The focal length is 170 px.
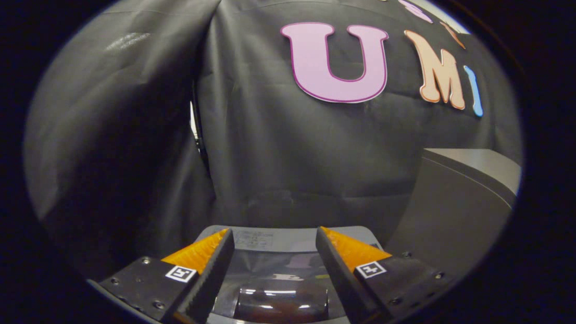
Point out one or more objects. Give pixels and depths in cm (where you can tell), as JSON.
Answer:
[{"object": "washing machine", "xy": [252, 238], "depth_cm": 27.7}, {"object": "black cloth wall", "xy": [278, 154], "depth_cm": 47.9}, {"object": "tall grey box", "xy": [461, 211]}]

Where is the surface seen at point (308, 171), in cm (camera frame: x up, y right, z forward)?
(-3.0, 5.8, 49.1)

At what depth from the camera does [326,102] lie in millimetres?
421

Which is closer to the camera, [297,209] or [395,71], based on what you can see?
[395,71]

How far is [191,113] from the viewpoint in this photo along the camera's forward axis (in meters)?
0.364

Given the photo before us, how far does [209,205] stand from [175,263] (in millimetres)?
348

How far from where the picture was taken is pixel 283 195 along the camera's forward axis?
1.708 ft

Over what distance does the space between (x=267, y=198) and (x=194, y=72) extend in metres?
0.460

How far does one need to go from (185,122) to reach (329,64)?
1.348 feet

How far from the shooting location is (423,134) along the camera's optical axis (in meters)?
0.405

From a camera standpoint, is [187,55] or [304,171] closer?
[187,55]

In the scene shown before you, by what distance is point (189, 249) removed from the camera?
90 mm

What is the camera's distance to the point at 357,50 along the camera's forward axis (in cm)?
34.3

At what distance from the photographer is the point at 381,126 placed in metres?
0.423

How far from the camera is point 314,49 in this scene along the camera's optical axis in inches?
14.32

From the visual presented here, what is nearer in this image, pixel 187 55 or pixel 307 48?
pixel 187 55

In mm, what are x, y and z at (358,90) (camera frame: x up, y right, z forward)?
(217, 192, 393)

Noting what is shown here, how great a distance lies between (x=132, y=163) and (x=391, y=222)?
779 millimetres
